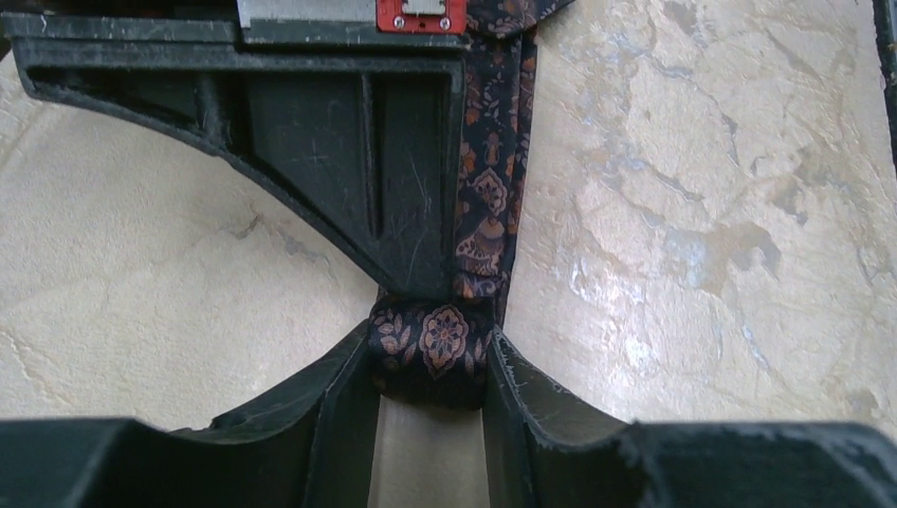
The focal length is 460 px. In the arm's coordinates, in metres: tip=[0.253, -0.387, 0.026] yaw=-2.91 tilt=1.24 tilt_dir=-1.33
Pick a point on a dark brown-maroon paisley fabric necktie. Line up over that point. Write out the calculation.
Dark brown-maroon paisley fabric necktie: at (427, 336)
Spot straight below the gripper: (431, 331)
Gap right in the image ≈ 0.000 m
Gap up in the image ≈ -0.006 m
Image right, in the arm's axes = (cos(yaw), sin(yaw)) = (cos(-2.91), sin(-2.91)) = (-0.973, -0.230)
Image up, in the arm's axes = (-sin(yaw), cos(yaw)) = (0.230, -0.973)
Move = gap right × image right + gap up × image up = 0.000 × (-0.973, -0.230) + (-0.006) × (0.230, -0.973) = (-0.001, 0.006) m
Target = tip + move = (0.253, -0.387) + (-0.001, 0.006) = (0.252, -0.381) m
Distance to move = √((-0.001)² + 0.006²) = 0.006 m
Lined up to begin with (within 0.02 m)? 0.006 < 0.02, so yes
